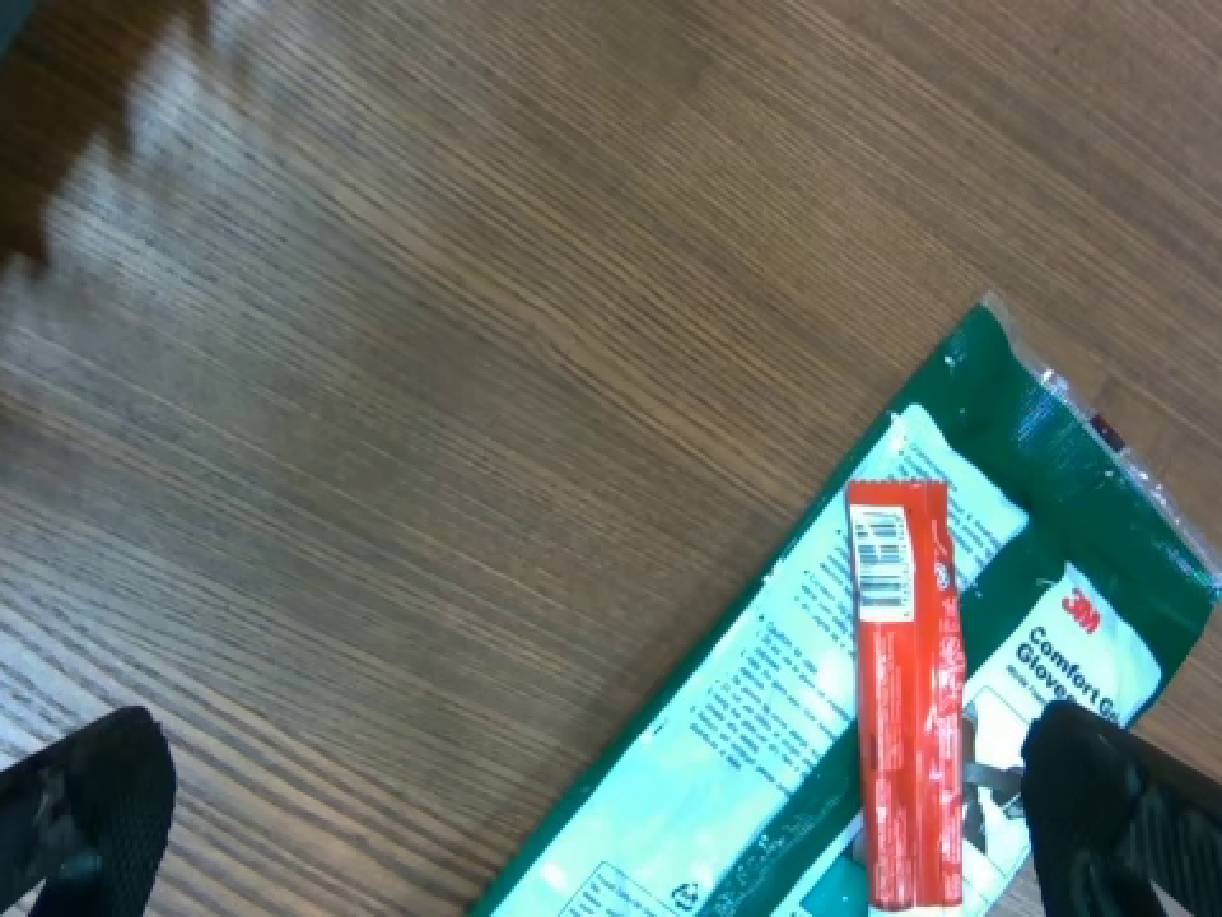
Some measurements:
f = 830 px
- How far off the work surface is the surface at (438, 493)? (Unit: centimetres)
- 0.0 cm
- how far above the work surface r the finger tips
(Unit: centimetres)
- 13.8 cm
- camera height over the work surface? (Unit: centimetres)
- 23.0 cm
